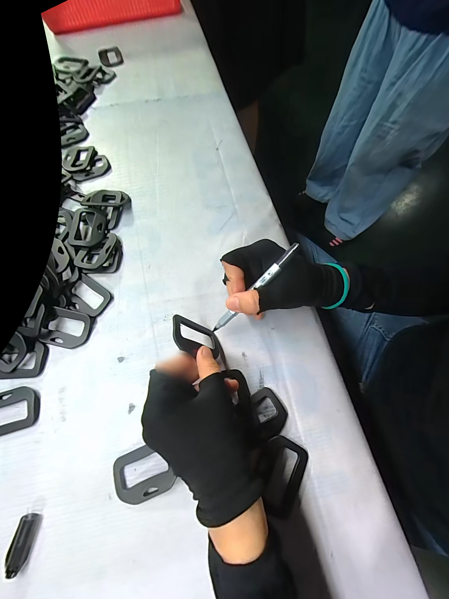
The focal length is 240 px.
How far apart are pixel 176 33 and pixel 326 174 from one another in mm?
806

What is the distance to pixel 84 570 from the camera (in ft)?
0.66

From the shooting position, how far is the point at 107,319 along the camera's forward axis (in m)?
0.28

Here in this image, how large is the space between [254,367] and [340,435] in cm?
10.4

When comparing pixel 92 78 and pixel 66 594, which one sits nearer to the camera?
pixel 66 594

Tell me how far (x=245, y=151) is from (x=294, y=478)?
1.422 feet

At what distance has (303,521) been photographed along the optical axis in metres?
0.21

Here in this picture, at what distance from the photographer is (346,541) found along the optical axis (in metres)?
0.20

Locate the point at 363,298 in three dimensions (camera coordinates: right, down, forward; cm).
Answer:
(15.2, -0.1, 25.9)

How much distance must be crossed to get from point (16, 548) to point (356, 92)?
1.14m

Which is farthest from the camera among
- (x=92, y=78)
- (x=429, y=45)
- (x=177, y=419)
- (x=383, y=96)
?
(x=383, y=96)

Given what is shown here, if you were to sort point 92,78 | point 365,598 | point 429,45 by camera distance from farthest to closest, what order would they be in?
point 429,45, point 92,78, point 365,598

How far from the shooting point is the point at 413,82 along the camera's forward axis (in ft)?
1.93

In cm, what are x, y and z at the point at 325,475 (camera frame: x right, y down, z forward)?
(9.4, 16.4, 22.0)

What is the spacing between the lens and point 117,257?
0.31m

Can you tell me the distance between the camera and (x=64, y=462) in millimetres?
228

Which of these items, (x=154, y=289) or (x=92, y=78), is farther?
(x=92, y=78)

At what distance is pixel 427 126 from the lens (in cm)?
63.7

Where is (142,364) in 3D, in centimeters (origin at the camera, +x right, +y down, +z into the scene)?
(-9.0, 7.1, 25.9)

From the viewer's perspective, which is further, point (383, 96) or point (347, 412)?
point (383, 96)

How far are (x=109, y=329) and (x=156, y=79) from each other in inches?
18.63

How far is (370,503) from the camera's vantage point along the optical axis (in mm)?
211

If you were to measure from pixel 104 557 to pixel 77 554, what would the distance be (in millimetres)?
24
